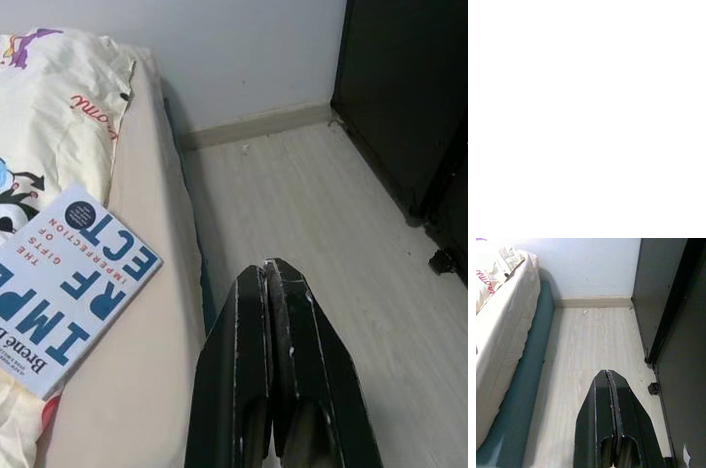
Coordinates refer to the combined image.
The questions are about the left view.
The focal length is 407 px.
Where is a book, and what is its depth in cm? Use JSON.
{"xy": [42, 287], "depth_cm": 44.7}
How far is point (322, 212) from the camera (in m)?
1.08
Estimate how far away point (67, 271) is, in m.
0.46
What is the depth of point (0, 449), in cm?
37.3
